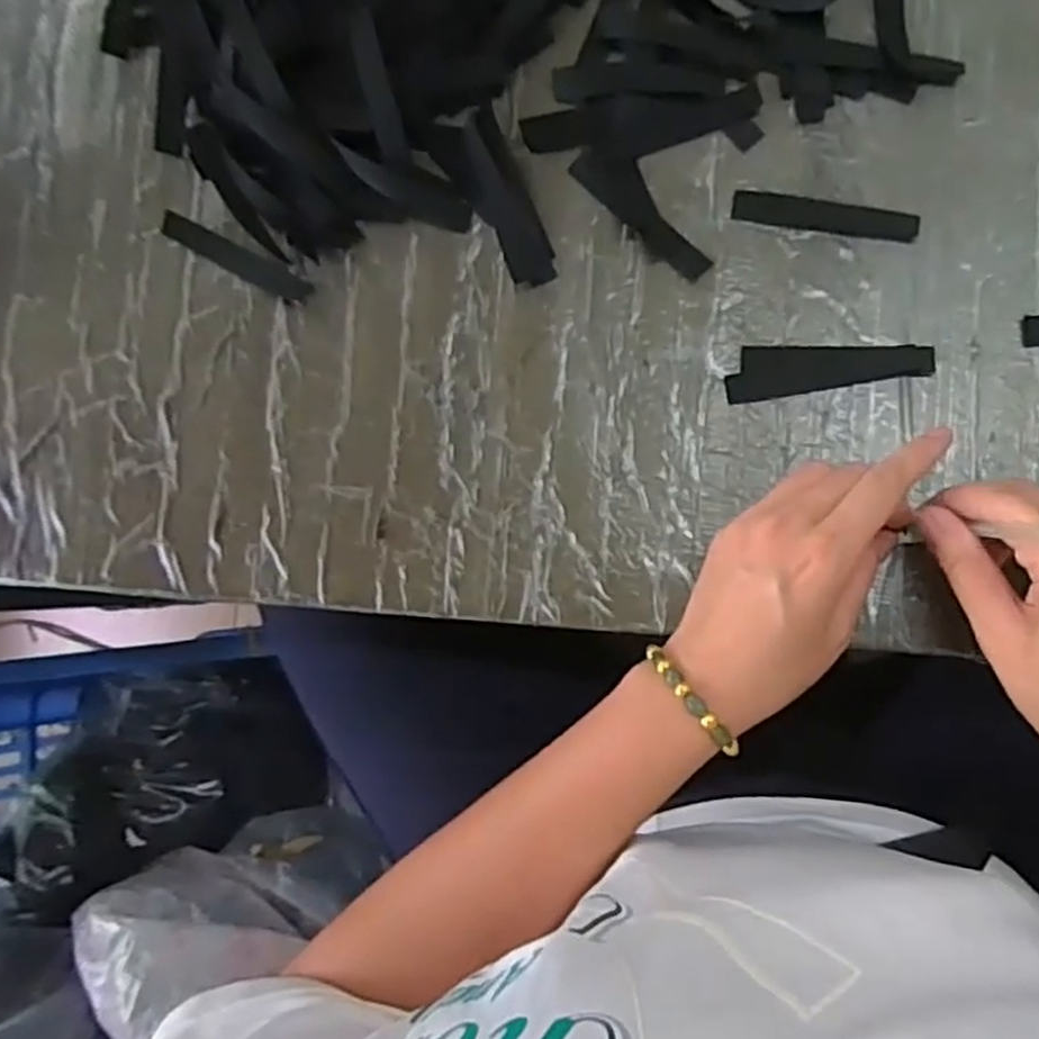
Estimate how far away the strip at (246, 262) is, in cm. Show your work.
Opposite edges: (162, 222), (310, 295)
Real size ≈ 9.0 cm
Size in the image = √((310 - 162)² + (295 - 222)²) = 165 px
Focal length ≈ 810 px
Depth = focal length · real size / size in the image = 810 · 9.0 / 165 = 44.2 cm
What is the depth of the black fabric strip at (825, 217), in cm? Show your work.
Opposite edges: (732, 203), (918, 230)
Real size ≈ 9.4 cm
Size in the image = √((918 - 732)² + (230 - 203)²) = 188 px
Depth = focal length · real size / size in the image = 810 · 9.4 / 188 = 40.5 cm
